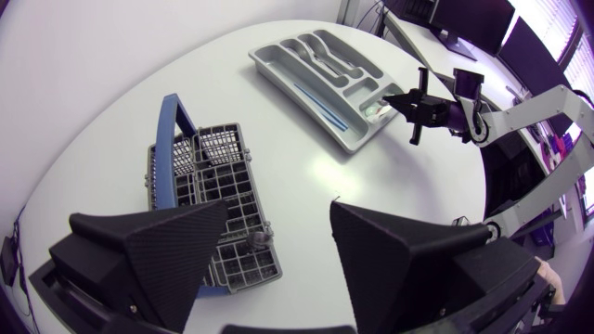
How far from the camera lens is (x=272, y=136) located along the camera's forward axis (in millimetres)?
434

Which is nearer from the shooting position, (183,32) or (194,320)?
(194,320)

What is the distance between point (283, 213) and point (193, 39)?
60.7cm

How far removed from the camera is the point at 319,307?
0.900 feet

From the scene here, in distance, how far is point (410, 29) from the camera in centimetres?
84.8

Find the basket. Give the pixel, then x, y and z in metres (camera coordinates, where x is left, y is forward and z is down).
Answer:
(209, 186), at (0.101, 0.253, 0.044)

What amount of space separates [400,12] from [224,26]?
94.4 cm

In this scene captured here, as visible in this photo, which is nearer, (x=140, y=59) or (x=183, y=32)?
(x=140, y=59)

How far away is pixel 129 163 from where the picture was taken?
37.4 cm

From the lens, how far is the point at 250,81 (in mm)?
516

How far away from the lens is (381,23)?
3.551 feet

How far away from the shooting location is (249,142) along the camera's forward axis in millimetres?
423

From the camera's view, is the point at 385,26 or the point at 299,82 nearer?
the point at 299,82

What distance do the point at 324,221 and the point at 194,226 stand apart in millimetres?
312

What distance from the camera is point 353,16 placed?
71.1 cm

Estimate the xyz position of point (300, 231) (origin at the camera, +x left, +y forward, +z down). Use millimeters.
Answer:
(-21, 341, 137)

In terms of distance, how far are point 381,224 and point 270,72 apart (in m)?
0.456

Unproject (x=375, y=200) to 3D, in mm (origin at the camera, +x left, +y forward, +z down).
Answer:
(-170, 377, 96)
